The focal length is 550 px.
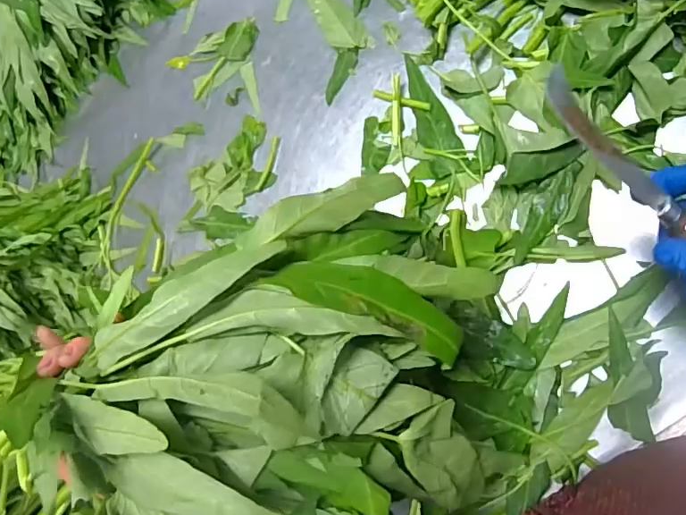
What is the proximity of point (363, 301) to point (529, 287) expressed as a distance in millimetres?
221

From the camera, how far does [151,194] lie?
61.9cm

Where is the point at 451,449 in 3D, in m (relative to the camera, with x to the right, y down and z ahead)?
(0.070, 0.119, 0.328)

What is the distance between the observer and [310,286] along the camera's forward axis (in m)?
0.292

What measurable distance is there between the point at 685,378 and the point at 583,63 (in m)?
0.285

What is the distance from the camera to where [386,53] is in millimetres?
531

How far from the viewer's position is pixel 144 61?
0.659 meters

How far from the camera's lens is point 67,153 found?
707 millimetres

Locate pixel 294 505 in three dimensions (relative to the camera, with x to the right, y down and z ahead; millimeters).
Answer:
(-24, 130, 268)

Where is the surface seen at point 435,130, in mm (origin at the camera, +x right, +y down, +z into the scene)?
(87, -118, 501)

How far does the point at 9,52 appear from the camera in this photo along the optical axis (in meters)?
0.641

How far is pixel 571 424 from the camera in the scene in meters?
0.410

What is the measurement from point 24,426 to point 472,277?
10.34 inches

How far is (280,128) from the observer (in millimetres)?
571

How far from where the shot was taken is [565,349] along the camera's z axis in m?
0.430
